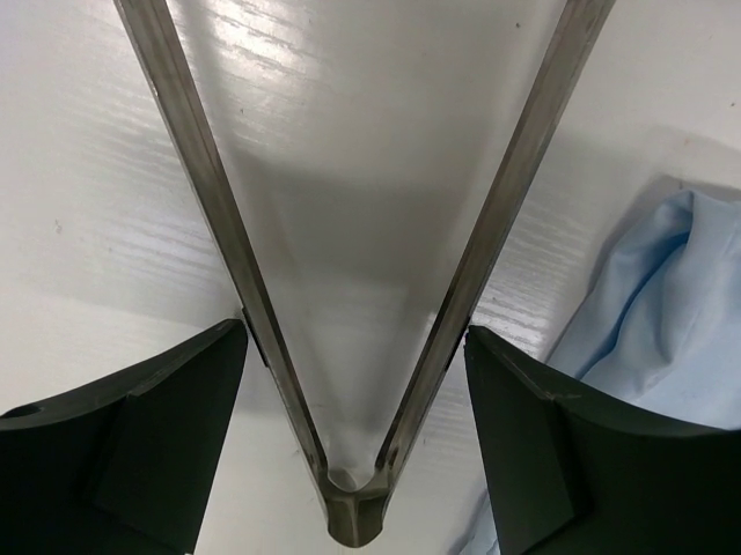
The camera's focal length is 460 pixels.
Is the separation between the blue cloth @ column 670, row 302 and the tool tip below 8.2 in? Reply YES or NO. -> YES
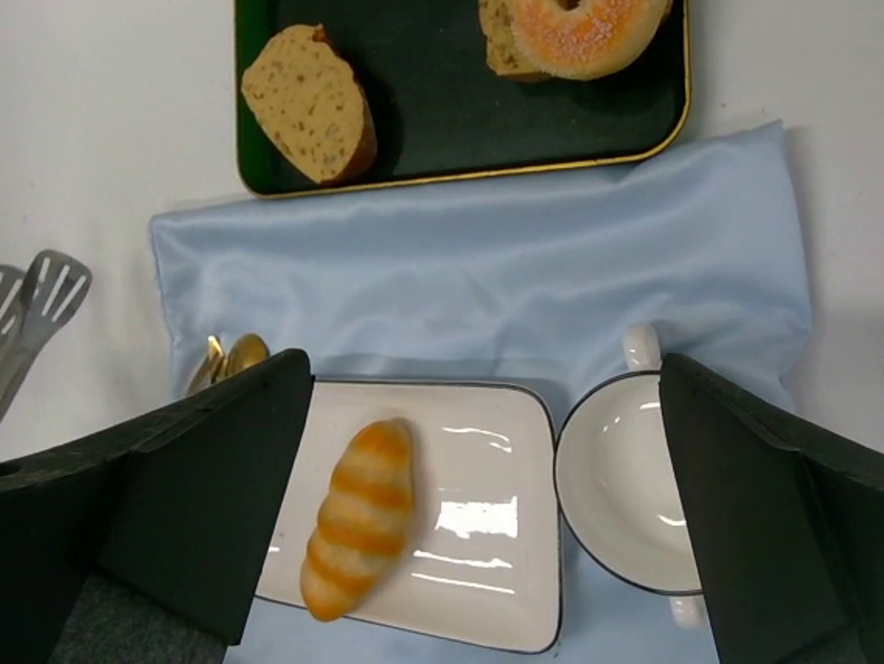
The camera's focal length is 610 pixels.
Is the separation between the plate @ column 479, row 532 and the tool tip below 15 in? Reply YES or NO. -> YES
